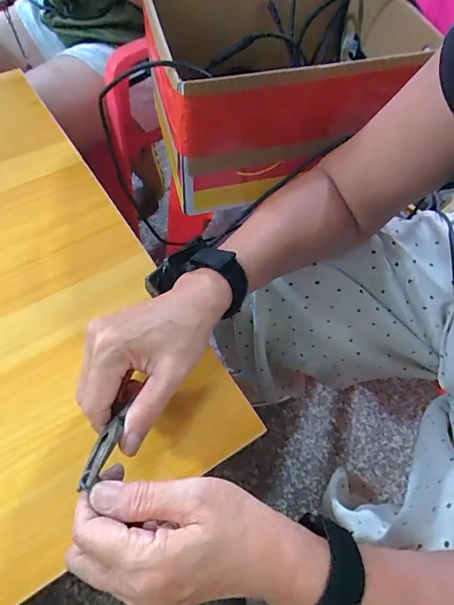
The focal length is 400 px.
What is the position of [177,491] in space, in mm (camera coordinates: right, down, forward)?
(-28, 106, 231)

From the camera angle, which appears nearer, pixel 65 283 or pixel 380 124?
pixel 380 124

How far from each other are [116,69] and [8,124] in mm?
214

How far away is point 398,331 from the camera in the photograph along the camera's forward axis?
495 millimetres

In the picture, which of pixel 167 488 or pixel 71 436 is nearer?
pixel 167 488

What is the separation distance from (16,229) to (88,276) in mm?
104

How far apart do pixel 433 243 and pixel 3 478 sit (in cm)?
48.9

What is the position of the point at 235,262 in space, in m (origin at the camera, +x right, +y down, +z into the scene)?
(0.007, -0.032, 0.315)

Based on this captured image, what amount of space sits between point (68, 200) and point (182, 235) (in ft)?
0.74

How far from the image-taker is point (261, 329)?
522 millimetres

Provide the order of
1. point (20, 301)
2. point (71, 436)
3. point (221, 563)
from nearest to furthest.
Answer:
point (221, 563) < point (71, 436) < point (20, 301)

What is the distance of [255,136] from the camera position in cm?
41.7

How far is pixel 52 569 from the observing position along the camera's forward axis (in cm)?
28.6

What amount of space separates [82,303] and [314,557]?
0.929ft

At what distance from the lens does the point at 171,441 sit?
0.33 metres

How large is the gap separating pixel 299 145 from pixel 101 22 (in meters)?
0.49

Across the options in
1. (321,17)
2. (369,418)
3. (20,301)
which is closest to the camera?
(20,301)

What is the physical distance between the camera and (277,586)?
23.0 centimetres

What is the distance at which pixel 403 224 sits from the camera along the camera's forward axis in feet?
1.56

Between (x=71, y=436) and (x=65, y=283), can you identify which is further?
(x=65, y=283)

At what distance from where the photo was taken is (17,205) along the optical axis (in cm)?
44.5

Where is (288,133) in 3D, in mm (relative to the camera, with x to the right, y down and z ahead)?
(68, -185, 432)

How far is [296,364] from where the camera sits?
58.7cm
